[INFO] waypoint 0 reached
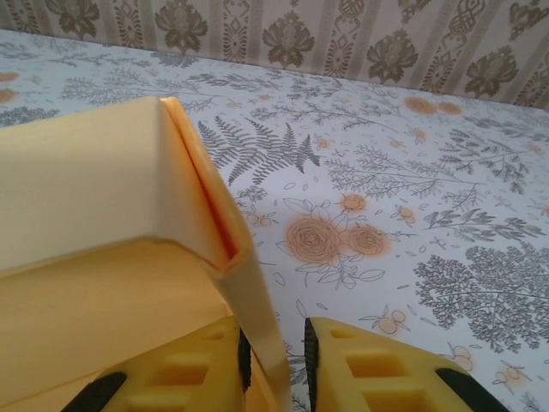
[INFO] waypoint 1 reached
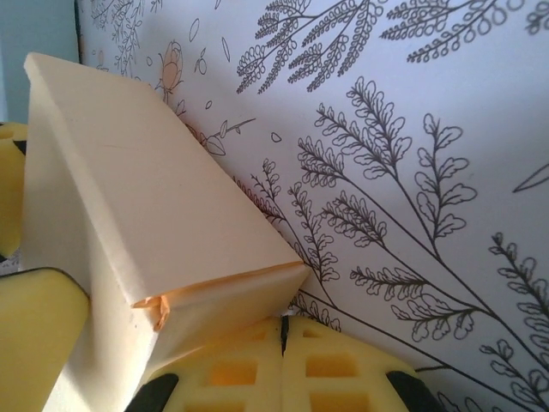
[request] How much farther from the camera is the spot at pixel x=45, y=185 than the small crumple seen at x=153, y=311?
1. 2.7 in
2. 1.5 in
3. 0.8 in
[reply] 2.
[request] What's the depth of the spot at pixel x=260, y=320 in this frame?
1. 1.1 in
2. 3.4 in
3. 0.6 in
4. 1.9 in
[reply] 2.
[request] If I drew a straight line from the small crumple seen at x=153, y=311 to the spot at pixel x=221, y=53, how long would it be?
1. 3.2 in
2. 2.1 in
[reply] 1.
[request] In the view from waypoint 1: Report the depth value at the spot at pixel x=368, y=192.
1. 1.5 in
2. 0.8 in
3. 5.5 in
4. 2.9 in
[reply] 4.
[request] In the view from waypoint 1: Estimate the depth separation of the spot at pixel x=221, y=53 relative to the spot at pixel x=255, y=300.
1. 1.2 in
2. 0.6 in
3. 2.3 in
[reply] 1.
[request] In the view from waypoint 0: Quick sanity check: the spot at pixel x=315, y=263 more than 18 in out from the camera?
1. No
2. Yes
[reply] 1.
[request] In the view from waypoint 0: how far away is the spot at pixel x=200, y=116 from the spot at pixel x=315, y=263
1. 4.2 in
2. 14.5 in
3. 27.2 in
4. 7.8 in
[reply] 4.
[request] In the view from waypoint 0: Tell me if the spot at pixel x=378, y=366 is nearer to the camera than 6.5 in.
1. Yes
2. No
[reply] 1.
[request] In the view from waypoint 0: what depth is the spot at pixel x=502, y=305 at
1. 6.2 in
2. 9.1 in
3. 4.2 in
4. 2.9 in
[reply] 2.
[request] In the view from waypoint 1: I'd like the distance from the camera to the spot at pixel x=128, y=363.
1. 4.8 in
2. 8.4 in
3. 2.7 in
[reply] 3.
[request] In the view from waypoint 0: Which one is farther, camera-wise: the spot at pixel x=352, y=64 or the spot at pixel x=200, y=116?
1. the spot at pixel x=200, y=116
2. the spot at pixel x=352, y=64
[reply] 2.
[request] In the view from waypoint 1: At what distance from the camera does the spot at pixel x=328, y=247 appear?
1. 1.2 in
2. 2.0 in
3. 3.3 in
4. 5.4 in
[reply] 3.
